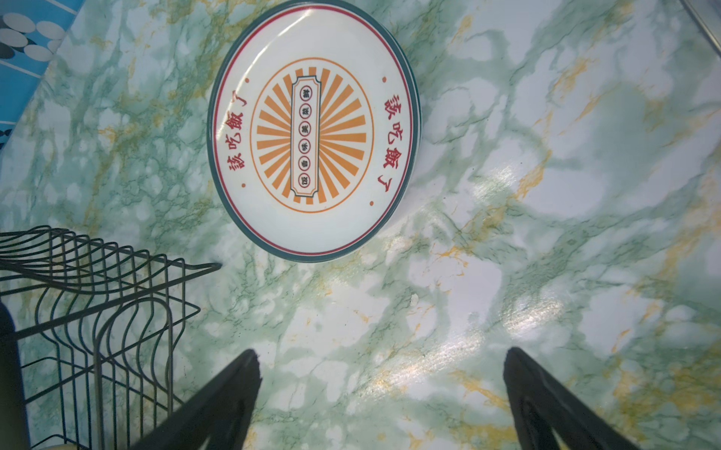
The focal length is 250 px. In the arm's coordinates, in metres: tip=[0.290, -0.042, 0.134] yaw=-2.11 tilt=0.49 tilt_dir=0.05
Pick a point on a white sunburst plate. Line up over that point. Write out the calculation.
White sunburst plate: at (314, 114)
Where the gripper would land: (419, 272)
Error right in the picture ≈ -0.079 m
Error up in the picture ≈ 0.120 m
Picture right, in the arm's axes = (cos(yaw), sin(yaw)) = (cos(-2.11), sin(-2.11)) = (-0.513, -0.858)
Picture up, in the arm's axes = (-sin(yaw), cos(yaw)) = (0.858, -0.513)
Move = error right * picture right + error up * picture up = -0.079 * (-0.513, -0.858) + 0.120 * (0.858, -0.513) = (0.143, 0.006) m
New position = tip + move = (0.290, -0.042) + (0.143, 0.006) = (0.433, -0.036) m
Length of the move = sqrt(0.143^2 + 0.006^2) = 0.143 m
Already lined up (within 0.02 m)? 0.143 >= 0.02, so no
